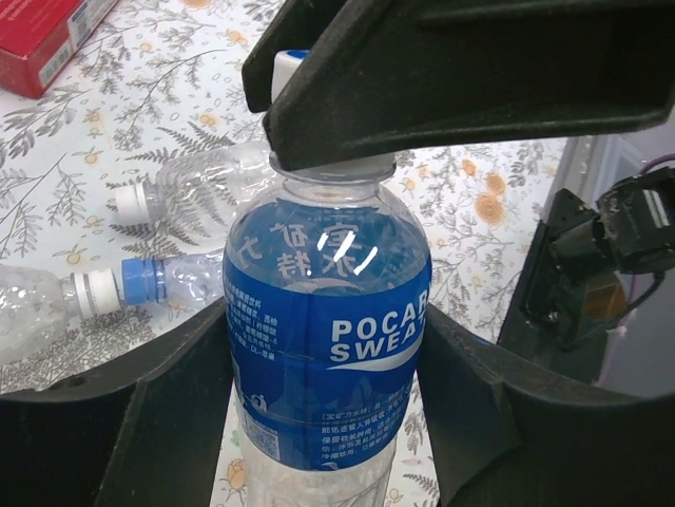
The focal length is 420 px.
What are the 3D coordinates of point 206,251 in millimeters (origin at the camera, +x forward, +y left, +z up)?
(347, 103, 5)

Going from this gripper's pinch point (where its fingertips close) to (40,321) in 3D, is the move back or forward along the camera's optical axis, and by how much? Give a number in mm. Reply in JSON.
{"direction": "forward", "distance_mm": 103}

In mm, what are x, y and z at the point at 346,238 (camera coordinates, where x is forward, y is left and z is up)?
(100, -4, 5)

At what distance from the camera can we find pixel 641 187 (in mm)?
369

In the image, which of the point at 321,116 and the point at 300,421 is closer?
the point at 321,116

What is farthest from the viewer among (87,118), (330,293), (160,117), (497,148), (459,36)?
(497,148)

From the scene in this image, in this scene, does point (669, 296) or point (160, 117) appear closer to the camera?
point (160, 117)

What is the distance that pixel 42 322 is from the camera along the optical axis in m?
0.253

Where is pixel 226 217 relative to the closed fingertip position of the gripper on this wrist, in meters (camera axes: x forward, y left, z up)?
(0.213, 0.089, 0.053)

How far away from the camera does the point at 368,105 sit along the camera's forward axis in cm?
7.8

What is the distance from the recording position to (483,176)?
492 millimetres

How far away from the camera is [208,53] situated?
16.47 inches

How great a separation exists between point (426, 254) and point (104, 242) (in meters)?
0.289

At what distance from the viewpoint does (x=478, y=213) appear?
46.7cm

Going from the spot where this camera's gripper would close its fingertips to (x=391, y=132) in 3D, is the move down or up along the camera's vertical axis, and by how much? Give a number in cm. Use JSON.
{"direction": "up", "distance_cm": 4.3}

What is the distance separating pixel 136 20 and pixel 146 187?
0.679 ft

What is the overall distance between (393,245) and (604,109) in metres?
0.053

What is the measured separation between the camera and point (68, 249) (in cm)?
30.9

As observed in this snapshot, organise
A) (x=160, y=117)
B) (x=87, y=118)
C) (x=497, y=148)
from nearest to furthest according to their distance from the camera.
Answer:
1. (x=87, y=118)
2. (x=160, y=117)
3. (x=497, y=148)

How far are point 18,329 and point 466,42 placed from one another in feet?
0.933

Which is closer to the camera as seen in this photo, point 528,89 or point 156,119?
point 528,89

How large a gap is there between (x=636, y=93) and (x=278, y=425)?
0.115m

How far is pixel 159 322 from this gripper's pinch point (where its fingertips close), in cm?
21.0

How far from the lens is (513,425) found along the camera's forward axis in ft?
0.219

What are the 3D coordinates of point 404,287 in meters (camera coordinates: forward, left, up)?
(0.103, -0.019, -0.008)

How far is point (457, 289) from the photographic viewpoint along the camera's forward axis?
1.376ft

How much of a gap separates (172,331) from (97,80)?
35.4 centimetres
